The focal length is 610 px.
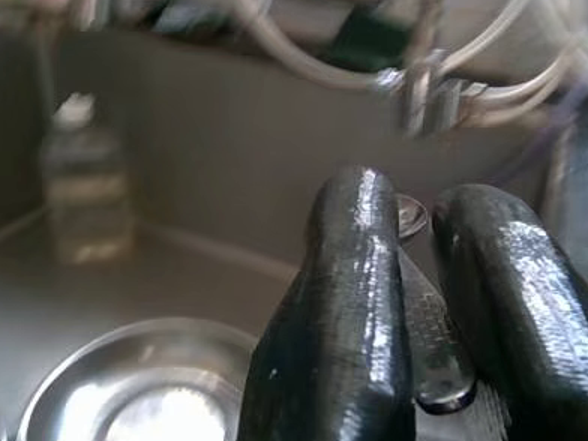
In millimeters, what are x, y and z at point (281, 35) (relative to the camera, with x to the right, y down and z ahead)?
(-11, -155, 493)

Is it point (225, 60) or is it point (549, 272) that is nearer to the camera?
point (549, 272)

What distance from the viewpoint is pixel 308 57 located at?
1.607 ft

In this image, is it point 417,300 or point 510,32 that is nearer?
point 417,300

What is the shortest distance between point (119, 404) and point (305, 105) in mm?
286

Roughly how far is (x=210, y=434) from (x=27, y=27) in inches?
17.02

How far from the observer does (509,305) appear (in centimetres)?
6.3

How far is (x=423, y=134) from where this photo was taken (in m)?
0.363

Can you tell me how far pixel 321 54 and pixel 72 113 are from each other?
9.31 inches

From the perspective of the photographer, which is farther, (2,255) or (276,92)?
(2,255)

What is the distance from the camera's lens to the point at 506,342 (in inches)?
2.41

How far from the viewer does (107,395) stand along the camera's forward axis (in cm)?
48.5

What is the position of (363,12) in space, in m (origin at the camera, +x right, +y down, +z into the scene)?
(0.060, -0.181, 0.508)

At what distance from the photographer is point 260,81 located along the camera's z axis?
52.8 cm

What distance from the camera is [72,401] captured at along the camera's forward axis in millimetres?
468

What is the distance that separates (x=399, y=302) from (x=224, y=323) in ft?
1.657

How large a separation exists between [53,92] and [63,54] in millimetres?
46

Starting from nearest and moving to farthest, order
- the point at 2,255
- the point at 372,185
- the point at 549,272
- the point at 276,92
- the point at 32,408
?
the point at 549,272
the point at 372,185
the point at 32,408
the point at 276,92
the point at 2,255

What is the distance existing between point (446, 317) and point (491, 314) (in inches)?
0.45

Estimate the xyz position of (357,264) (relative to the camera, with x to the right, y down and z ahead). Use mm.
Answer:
(7, 5, 68)

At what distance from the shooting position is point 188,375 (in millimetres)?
500

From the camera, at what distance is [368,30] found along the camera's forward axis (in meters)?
0.506

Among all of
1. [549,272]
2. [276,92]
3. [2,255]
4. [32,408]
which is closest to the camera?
[549,272]
